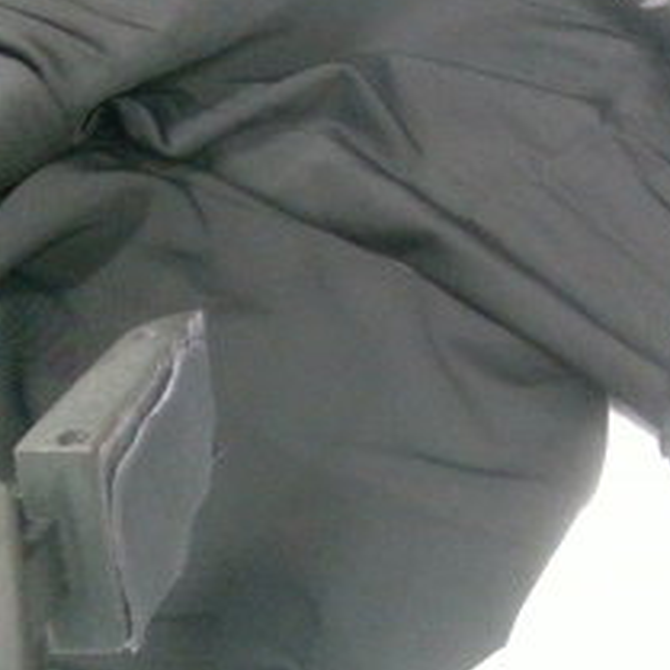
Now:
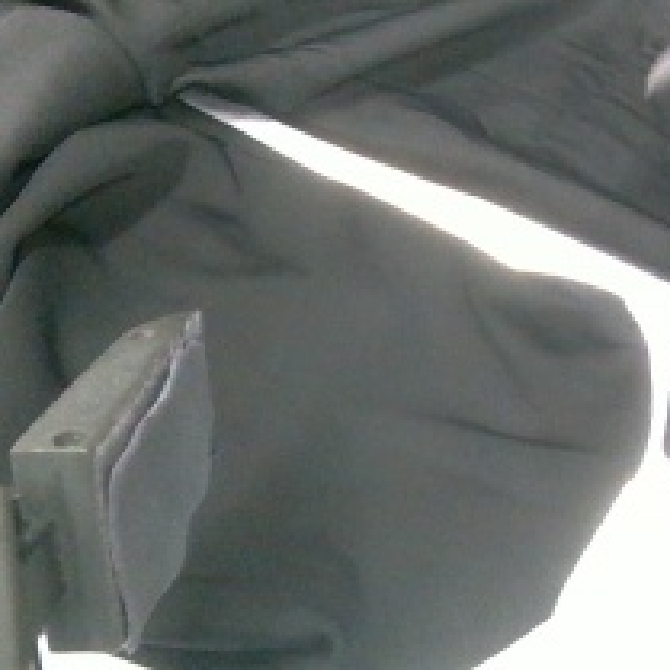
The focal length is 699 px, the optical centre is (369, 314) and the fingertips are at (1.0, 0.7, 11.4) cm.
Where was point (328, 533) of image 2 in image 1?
[296, 564]
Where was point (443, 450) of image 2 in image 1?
[409, 479]
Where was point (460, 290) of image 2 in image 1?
[419, 325]
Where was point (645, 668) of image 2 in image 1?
out of view
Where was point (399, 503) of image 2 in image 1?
[365, 532]
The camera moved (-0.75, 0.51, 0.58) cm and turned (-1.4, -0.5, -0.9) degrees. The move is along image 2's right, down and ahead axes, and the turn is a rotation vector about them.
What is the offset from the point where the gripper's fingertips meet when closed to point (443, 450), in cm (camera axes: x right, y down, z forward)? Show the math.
Same point in image 1: (409, 479)
Lens distortion: small
With the camera's turn undone = (409, 479) rotated by (1.4, 0.5, 0.9) degrees = (412, 462)
Shift in x = 412 - 443 = -31 px
Pixels from centre = 412 - 369 = 43 px
Depth = (focal length × move right - pixels from centre × move ahead) / shift = (699 × (-0.75) - 43 × 0.58) / (-31) = (-524.25 - 24.94) / (-31) = -549.19 / (-31) = 17.7 cm
Right of the camera = (x - centre x) × depth / focal length = (443 - 369) × 17.7 / 699 = 1.9 cm
Down from the camera = (y - centre y) × depth / focal length = (450 - 314) × 17.7 / 699 = 3.4 cm
Offset = (right, down, depth) - fingertips = (1.9, 3.4, 17.7) - (1.0, 0.7, 11.4) = (0.9, 2.7, 6.3) cm
Between the fingers? no
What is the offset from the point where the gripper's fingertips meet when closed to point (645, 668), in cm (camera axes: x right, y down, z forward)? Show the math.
Same point in image 1: out of view, so can't triangulate
Depth by eye ≈ 14.2 cm
Right of the camera = (x - centre x) × depth / focal length = (645 - 369) × 14.2 / 699 = 5.6 cm
Down from the camera = (y - centre y) × depth / focal length = (668 - 314) × 14.2 / 699 = 7.2 cm
Offset = (right, down, depth) - fingertips = (5.6, 7.2, 14.2) - (1.0, 0.7, 11.4) = (4.6, 6.5, 2.8) cm
Between the fingers? no
